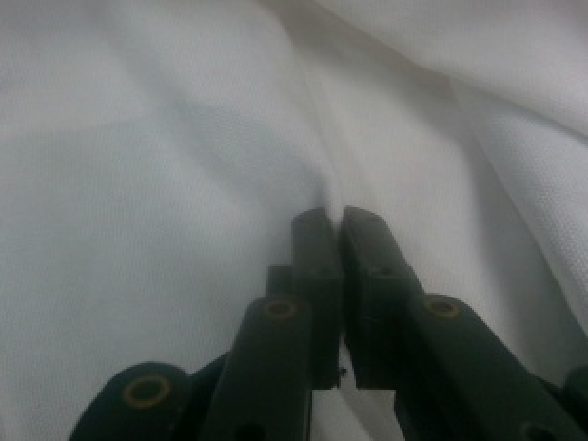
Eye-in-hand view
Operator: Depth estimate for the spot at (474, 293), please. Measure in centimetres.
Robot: 11.9 cm
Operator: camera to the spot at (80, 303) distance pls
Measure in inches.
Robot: 4.4 in
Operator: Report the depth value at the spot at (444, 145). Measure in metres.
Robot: 0.136 m
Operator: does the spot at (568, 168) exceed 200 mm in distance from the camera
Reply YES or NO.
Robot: NO
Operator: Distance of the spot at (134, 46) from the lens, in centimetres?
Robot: 12.8 cm
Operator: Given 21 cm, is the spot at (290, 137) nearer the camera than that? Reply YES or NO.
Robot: YES
